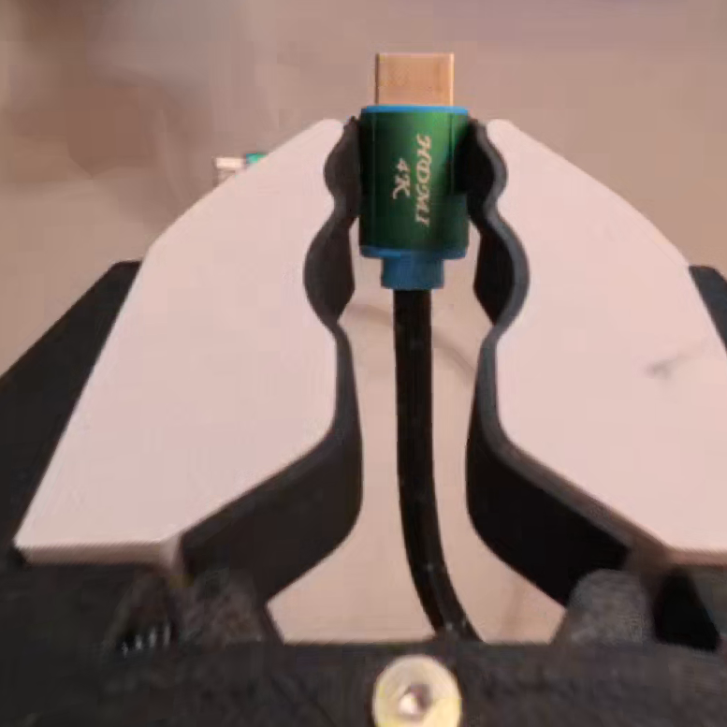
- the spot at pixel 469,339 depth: 355 millimeters
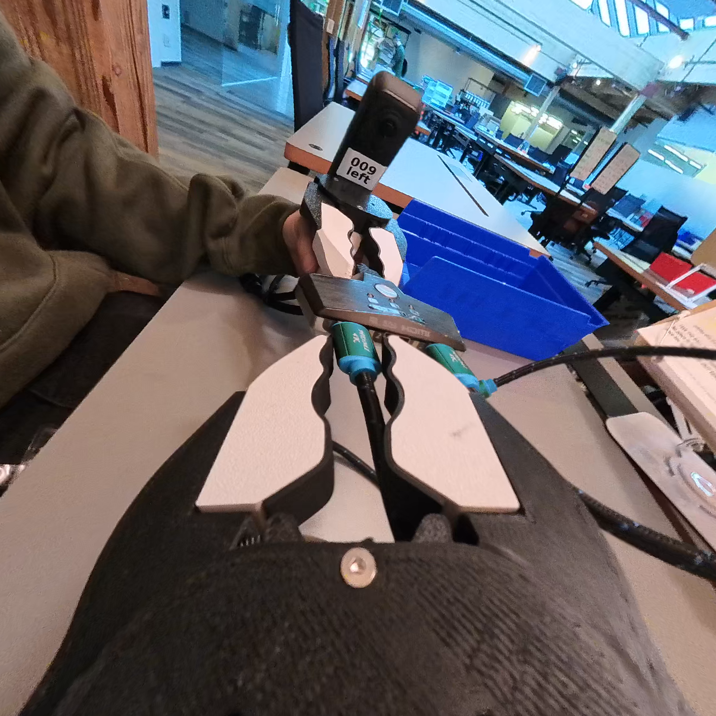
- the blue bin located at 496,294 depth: 387 millimeters
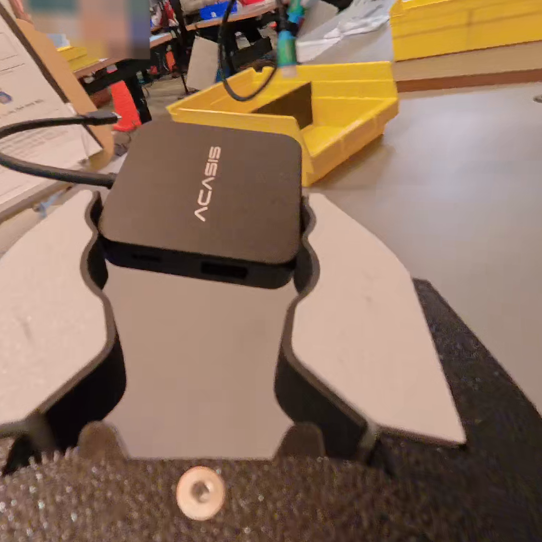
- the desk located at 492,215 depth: 424 millimeters
